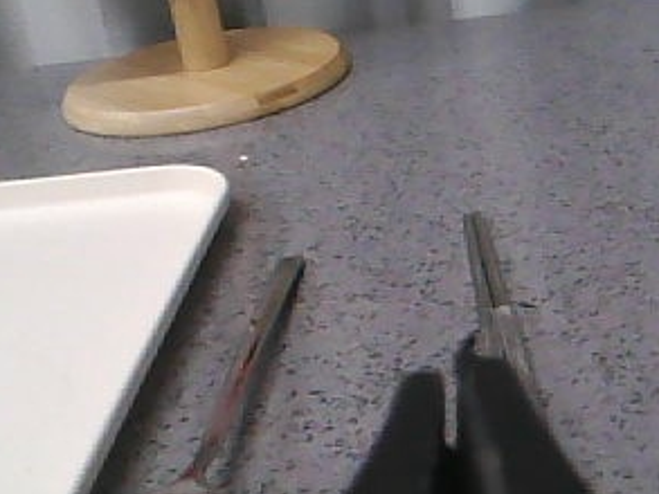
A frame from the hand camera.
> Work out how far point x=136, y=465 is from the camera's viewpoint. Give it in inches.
11.9 in
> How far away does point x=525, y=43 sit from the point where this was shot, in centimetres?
58.5 cm
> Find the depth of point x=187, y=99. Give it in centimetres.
54.5 cm
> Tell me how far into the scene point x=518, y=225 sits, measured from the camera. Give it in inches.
15.3 in
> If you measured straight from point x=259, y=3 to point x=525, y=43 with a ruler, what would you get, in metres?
0.177 m
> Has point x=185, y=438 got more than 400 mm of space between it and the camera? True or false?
False
